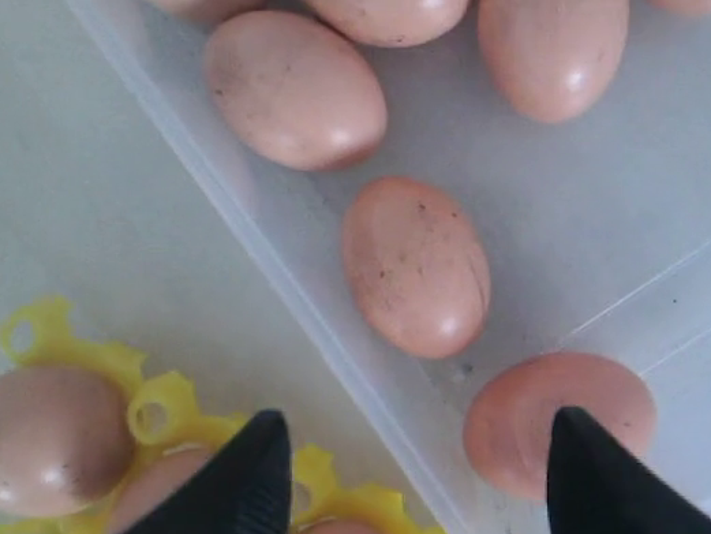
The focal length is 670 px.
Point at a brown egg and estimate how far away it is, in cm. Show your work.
Location: (509, 425)
Endpoints: (470, 458), (642, 382)
Apparent size = √((642 - 470)² + (458 - 382)²) = 188 px
Physical size ≈ 5.6 cm
Depth = focal length · physical size / apparent size = 670 · 5.6 / 188 = 20.0 cm
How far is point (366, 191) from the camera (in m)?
0.198
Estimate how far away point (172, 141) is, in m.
0.179
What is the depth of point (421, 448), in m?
0.186
